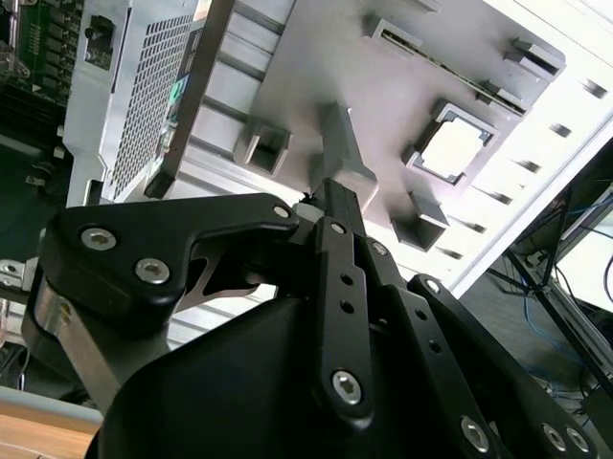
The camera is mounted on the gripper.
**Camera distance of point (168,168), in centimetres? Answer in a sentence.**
The distance from the camera to point (168,168) is 34.4 centimetres.

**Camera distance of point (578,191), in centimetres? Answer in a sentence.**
The distance from the camera to point (578,191) is 122.6 centimetres.

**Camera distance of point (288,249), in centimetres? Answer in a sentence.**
The distance from the camera to point (288,249) is 11.3 centimetres.

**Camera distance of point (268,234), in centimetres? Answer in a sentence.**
The distance from the camera to point (268,234) is 10.9 centimetres.

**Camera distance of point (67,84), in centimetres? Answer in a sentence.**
The distance from the camera to point (67,84) is 30.1 centimetres.

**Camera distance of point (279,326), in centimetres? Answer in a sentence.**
The distance from the camera to point (279,326) is 8.0 centimetres.

